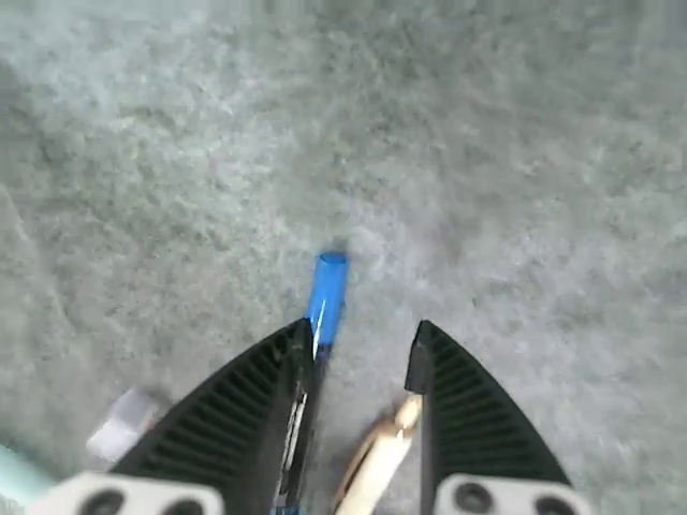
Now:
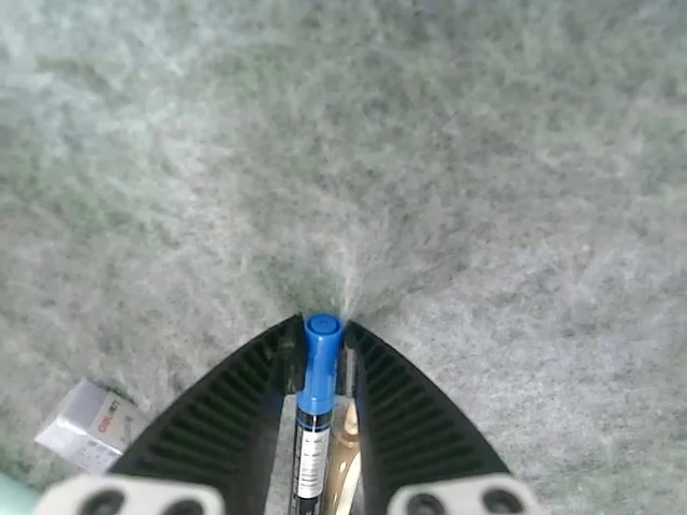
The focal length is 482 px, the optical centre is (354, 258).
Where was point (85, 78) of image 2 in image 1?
[157, 119]
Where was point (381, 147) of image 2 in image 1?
[385, 158]
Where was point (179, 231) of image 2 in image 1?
[228, 237]
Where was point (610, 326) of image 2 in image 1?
[601, 319]
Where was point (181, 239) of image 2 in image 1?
[230, 244]
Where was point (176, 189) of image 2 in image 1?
[226, 202]
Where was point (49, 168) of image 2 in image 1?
[125, 193]
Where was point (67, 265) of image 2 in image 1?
[132, 274]
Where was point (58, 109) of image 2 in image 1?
[135, 145]
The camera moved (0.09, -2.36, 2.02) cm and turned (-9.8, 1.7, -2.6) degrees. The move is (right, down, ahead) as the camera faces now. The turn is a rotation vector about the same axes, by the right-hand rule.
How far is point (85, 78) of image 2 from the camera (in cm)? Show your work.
Same point in image 1: (157, 119)
Lens distortion: small
Without the rotation = (157, 119) rotated by (9.8, -1.7, 2.6) degrees = (135, 11)
Parallax in y = 11 - 78 = -67 px
Pixels from centre = 11 - 258 = -247 px
Depth = (focal length · move down - pixels from centre · move ahead) / parallax = (482 · (-2.36) - (-247) · 2.02) / (-67) = (-1137.52 - (-498.94)) / (-67) = -638.58 / (-67) = 9.5 cm
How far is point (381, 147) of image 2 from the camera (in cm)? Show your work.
Same point in image 1: (385, 158)
Lens distortion: small
Without the rotation = (385, 158) rotated by (9.8, -1.7, 2.6) degrees = (379, 70)
Parallax in y = 70 - 147 = -77 px
Pixels from centre = 70 - 258 = -188 px
Depth = (focal length · move down - pixels from centre · move ahead) / parallax = (482 · (-2.36) - (-188) · 2.02) / (-77) = (-1137.52 - (-379.76)) / (-77) = -757.76 / (-77) = 9.8 cm
